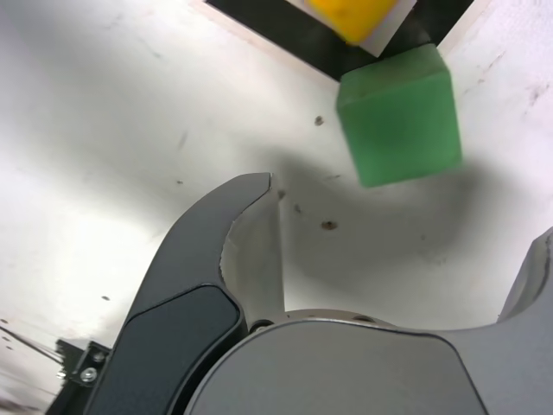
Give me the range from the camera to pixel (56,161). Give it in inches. 9.2 inches.
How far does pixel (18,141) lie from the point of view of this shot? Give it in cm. 23.0 centimeters.
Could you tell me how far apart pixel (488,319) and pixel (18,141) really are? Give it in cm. 35.2 centimeters.
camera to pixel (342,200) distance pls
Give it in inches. 7.9 inches.
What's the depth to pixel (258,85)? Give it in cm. 16.9 centimeters.
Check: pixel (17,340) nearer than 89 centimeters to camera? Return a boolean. True
